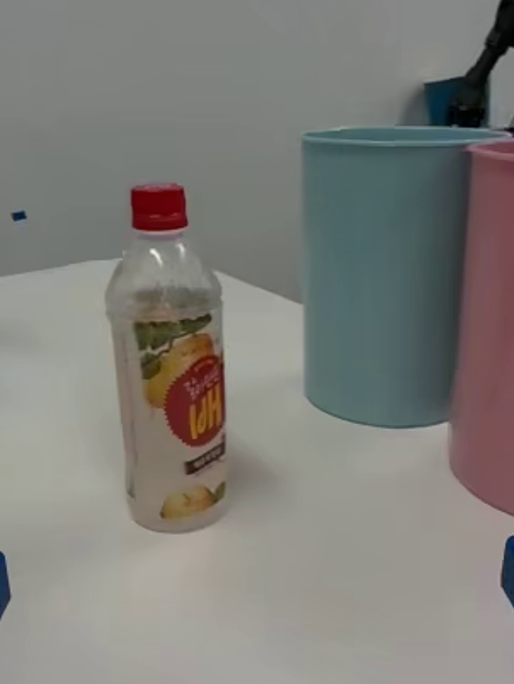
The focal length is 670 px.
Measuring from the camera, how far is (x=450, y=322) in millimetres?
514

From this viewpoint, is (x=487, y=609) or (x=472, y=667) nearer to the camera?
(x=472, y=667)

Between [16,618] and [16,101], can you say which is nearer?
[16,618]

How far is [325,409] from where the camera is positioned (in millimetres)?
570

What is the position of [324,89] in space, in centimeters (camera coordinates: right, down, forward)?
(18.5, -69.5, 187.2)

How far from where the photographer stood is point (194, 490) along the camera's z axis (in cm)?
40.8

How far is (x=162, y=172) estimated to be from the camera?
1662 millimetres

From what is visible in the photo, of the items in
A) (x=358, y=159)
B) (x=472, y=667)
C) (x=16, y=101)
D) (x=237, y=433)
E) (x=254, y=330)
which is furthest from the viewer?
(x=16, y=101)

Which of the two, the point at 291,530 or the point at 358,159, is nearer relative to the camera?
the point at 291,530

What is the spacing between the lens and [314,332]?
56.3 centimetres

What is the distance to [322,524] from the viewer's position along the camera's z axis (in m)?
0.423

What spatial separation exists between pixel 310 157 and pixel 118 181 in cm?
117.2

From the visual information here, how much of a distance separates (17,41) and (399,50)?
1113mm

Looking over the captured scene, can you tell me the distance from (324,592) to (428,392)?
22.0cm

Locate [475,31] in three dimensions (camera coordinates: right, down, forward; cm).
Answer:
(69.2, -98.2, 215.1)

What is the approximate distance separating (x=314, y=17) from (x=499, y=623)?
5.766 feet

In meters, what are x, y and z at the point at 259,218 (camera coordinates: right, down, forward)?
(0.007, -0.340, 1.874)

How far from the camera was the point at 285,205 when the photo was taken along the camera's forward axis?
6.276 ft

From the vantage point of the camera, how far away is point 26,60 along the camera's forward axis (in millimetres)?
1405

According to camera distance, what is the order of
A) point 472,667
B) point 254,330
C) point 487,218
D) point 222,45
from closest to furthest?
point 472,667
point 487,218
point 254,330
point 222,45

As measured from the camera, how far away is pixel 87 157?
1541 mm

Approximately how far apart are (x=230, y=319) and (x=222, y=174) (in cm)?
104.5

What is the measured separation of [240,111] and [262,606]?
1.568 m
